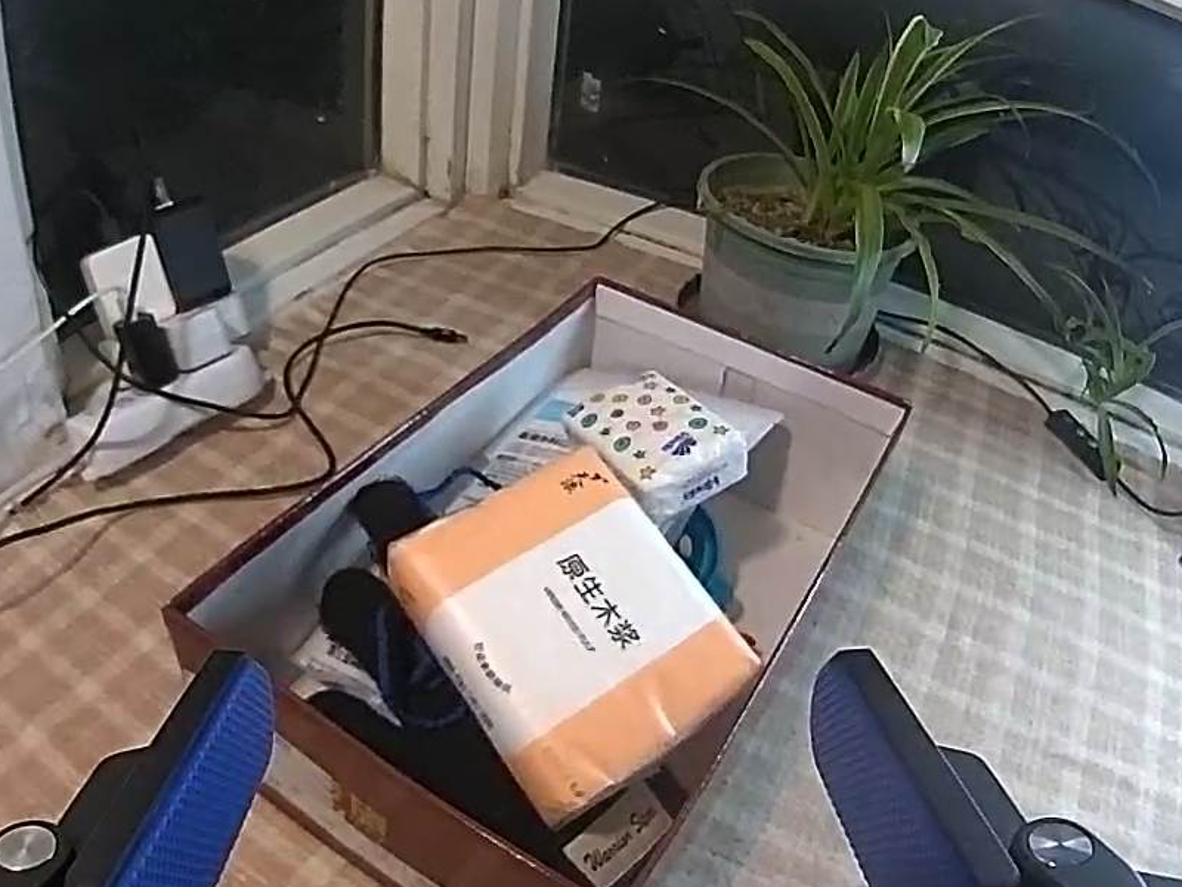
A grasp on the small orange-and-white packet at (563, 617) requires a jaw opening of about 8.9 cm.
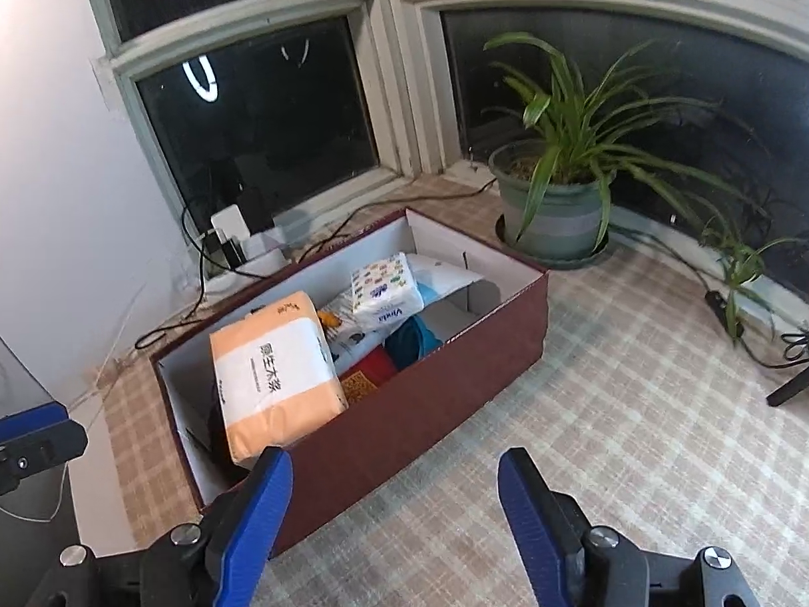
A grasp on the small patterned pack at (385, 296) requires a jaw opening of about 5.3 cm.
